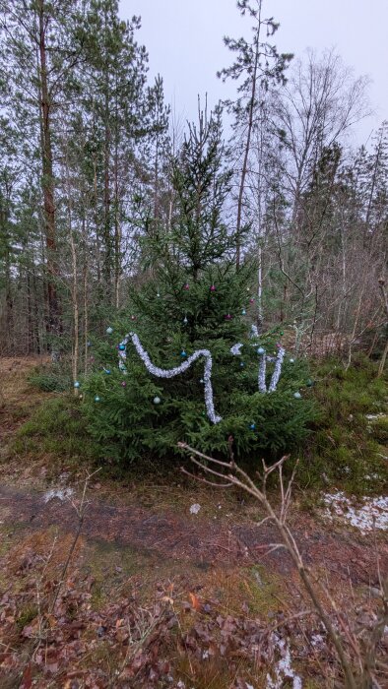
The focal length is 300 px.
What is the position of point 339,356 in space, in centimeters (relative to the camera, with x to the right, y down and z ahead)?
(358, 30, 743)

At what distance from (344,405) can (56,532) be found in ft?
15.1

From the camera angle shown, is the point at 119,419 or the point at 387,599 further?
the point at 119,419

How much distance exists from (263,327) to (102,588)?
22.2 ft

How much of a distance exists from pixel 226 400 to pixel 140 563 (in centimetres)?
189

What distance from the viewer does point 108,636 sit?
2.17 meters

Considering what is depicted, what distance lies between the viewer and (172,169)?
3605mm

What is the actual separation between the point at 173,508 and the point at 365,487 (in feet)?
8.06

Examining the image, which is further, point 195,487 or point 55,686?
point 195,487

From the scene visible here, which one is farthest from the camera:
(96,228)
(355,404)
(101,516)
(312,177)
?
(312,177)

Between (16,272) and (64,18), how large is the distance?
9.46 metres

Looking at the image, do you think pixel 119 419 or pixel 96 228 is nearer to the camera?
pixel 119 419

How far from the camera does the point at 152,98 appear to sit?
9734 mm

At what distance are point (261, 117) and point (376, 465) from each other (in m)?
11.7

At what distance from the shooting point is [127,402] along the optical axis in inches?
139

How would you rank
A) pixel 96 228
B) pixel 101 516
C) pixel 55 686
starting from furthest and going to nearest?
pixel 96 228
pixel 101 516
pixel 55 686

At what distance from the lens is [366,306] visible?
24.1ft

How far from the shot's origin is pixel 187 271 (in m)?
3.97

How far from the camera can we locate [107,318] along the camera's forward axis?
7504mm

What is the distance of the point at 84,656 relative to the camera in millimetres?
2045

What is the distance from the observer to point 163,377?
3.78 m

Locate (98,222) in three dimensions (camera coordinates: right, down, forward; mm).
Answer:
(-2506, -3207, 7949)

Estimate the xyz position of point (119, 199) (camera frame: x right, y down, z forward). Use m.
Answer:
(-2.26, -4.41, 9.16)
